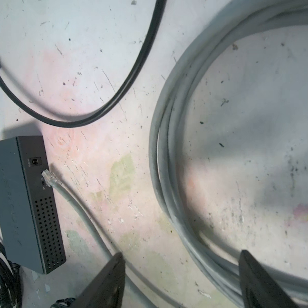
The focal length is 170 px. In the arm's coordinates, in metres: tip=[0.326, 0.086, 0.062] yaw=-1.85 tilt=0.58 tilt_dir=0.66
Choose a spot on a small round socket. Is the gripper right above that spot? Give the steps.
Small round socket: pixel (35, 161)
Spot straight below the gripper: (205, 222)
Gap right in the image ≈ -0.209 m
Gap up in the image ≈ 0.036 m
Image right, in the arm's axes = (cos(yaw), sin(yaw)) = (cos(-1.85), sin(-1.85)) = (-0.276, -0.961)
Image up, in the arm's axes = (-sin(yaw), cos(yaw)) = (0.961, -0.276)
Move = gap right × image right + gap up × image up = -0.209 × (-0.276, -0.961) + 0.036 × (0.961, -0.276) = (0.092, 0.191) m
New position = tip + move = (0.326, 0.086) + (0.092, 0.191) = (0.418, 0.277) m
Distance to move = √(0.092² + 0.191²) = 0.212 m
Lined up (within 0.02 m)? 0.212 ≥ 0.02, so no
